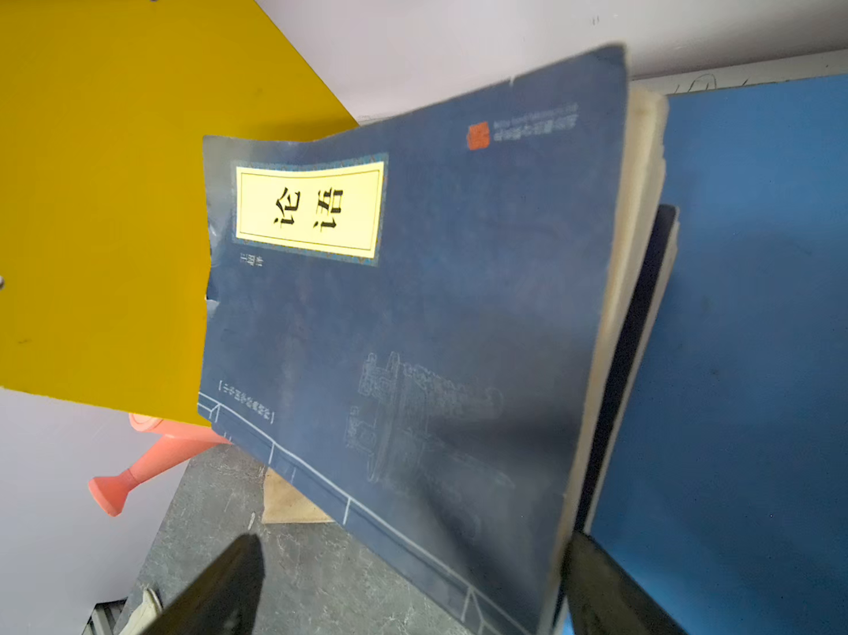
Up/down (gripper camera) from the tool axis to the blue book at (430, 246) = up
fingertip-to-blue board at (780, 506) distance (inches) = 4
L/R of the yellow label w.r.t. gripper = left
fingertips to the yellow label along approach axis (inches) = 4
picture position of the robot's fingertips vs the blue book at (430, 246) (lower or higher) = lower
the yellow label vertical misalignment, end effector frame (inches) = 2 up
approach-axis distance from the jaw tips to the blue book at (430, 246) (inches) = 2
